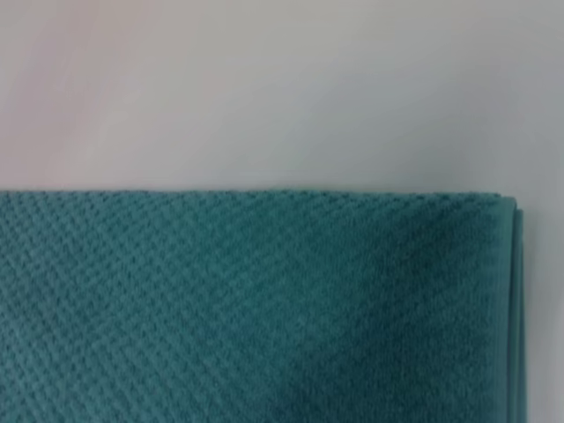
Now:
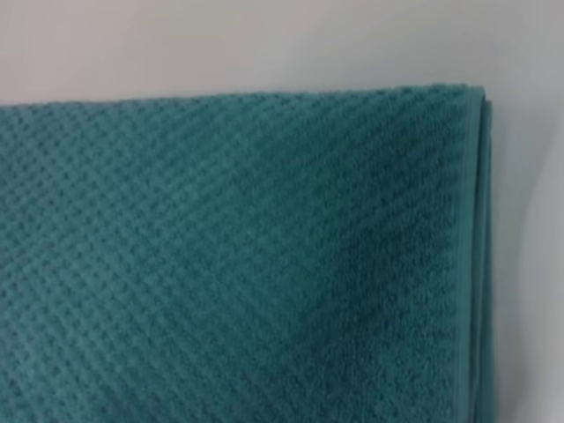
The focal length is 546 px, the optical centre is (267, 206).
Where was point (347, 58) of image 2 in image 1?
[389, 163]
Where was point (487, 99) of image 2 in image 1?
[518, 208]
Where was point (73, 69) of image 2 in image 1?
[144, 165]
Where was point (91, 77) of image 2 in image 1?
[160, 173]
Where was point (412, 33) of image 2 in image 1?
[449, 143]
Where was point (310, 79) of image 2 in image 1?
[356, 181]
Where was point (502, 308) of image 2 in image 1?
[535, 401]
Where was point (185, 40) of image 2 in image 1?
[244, 143]
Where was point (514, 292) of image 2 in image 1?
[546, 385]
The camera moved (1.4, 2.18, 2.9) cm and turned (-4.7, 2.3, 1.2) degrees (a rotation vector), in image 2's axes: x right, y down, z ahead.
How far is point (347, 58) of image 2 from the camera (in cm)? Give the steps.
Match in image 1: (389, 163)
Lens distortion: small
With the camera's turn undone = (389, 163) rotated by (4.7, -2.3, -1.2) degrees = (366, 116)
Disparity in y = 116 - 58 = 58 px
Pixels from centre = 116 - 206 = -90 px
Depth = (focal length × move down - pixels from centre × move ahead) / disparity = (546 × 2.18 - (-90) × 2.9) / 58 = (1190.28 - (-261)) / 58 = 1451.28 / 58 = 25.0 cm
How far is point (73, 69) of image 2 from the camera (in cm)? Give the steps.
Match in image 1: (144, 165)
Lens distortion: small
With the camera's turn undone = (144, 165) rotated by (4.7, -2.3, -1.2) degrees = (118, 122)
Disparity in y = 122 - 69 = 53 px
Pixels from centre = 122 - 206 = -84 px
Depth = (focal length × move down - pixels from centre × move ahead) / disparity = (546 × 2.18 - (-84) × 2.9) / 53 = (1190.28 - (-243.6)) / 53 = 1433.88 / 53 = 27.1 cm
